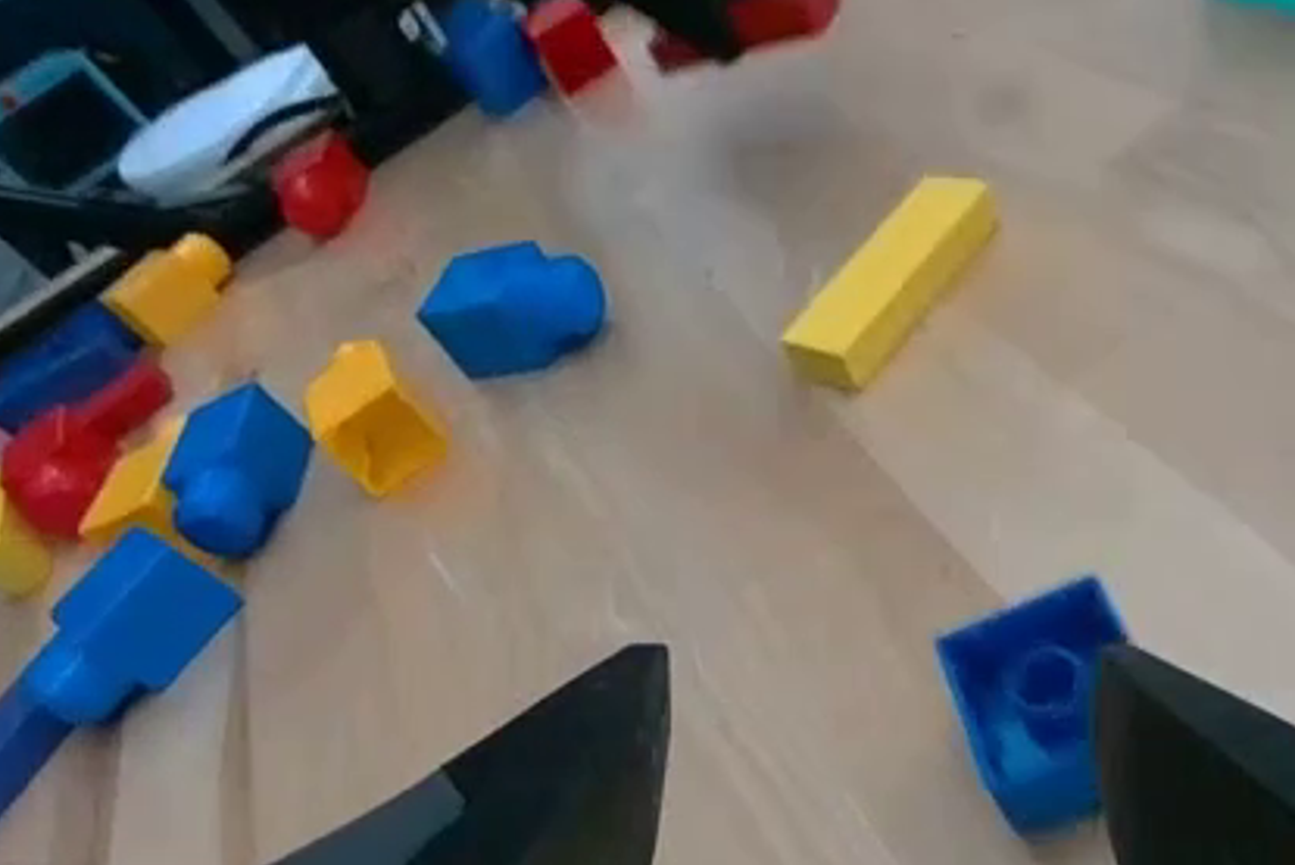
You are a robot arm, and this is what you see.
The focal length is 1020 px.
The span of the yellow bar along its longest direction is eight centimetres.
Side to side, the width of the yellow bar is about three centimetres.
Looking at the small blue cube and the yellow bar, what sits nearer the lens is the small blue cube.
